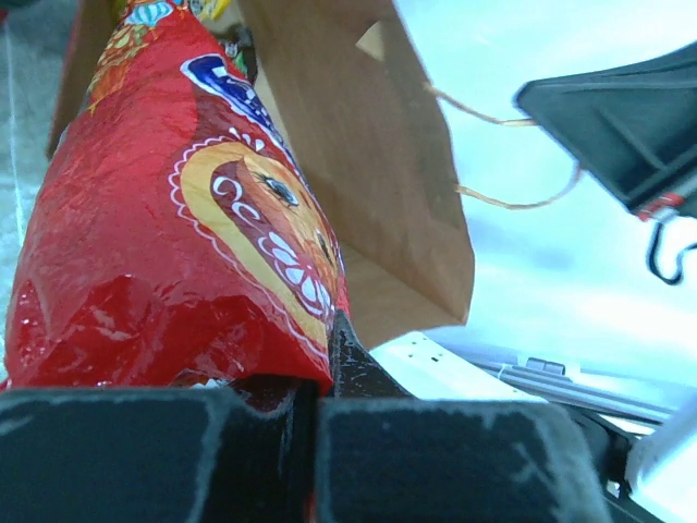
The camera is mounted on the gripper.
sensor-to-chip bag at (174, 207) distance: 0.083 m.
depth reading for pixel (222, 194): 0.090 m.
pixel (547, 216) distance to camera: 0.610 m.
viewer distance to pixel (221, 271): 0.074 m.
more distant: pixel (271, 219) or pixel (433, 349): Pixel (433, 349).
